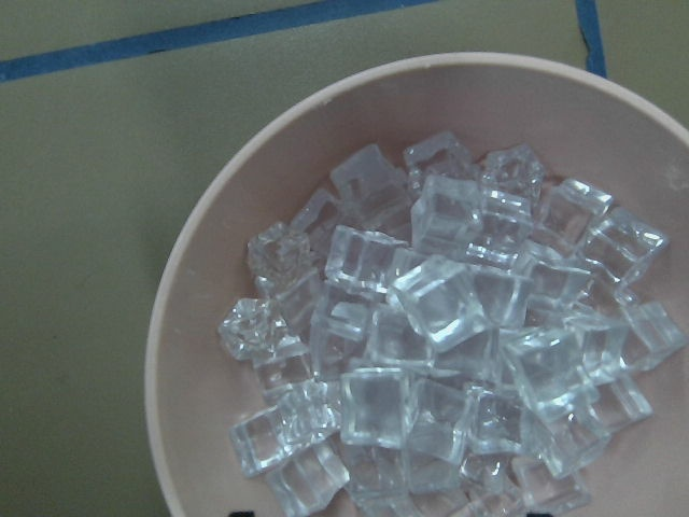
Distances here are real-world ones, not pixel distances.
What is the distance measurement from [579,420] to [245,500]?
129mm

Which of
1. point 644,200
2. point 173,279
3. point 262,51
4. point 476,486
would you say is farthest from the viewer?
point 262,51

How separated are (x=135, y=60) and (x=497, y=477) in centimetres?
25.2

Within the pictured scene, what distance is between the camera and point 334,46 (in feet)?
0.803

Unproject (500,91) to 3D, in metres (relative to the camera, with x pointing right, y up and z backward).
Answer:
(0.050, 0.054, -0.162)

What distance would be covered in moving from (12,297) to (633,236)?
0.284 metres

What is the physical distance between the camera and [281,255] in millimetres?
198

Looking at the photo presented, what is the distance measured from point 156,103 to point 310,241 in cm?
11.5

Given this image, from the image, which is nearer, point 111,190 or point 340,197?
point 340,197

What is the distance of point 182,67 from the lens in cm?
24.5

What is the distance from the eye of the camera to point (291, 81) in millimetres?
245

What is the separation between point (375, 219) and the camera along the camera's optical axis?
0.648 feet

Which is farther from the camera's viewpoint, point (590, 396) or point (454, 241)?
point (454, 241)

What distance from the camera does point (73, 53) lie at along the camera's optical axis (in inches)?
9.63

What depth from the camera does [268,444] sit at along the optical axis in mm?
193

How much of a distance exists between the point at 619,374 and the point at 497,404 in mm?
49

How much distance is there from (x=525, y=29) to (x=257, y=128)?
141 mm

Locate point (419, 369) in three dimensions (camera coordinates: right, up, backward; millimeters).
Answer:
(28, -43, -191)

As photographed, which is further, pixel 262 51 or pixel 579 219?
pixel 262 51

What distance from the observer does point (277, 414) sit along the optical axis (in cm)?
19.5

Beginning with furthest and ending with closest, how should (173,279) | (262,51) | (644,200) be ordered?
1. (262,51)
2. (644,200)
3. (173,279)

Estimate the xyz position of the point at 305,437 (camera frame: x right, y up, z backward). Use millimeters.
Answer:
(-16, -71, -195)

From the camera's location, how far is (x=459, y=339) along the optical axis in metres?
0.163
